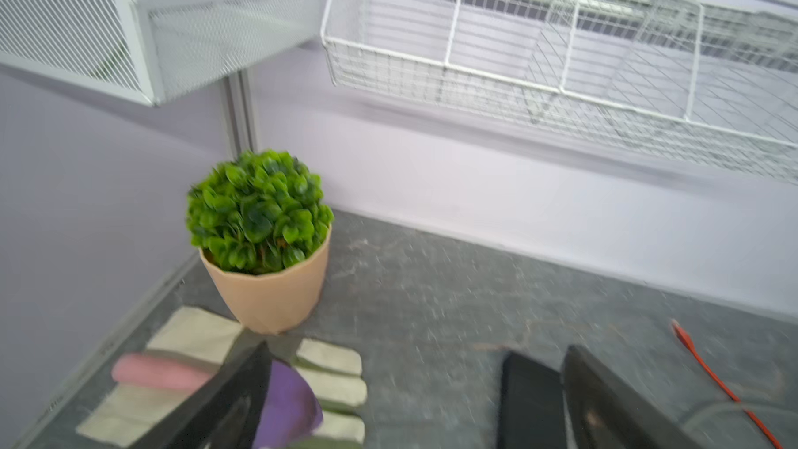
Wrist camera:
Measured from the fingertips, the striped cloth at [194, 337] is 36.8 centimetres away.
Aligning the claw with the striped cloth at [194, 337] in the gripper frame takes 24.6 centimetres to the left and 20.6 centimetres down.
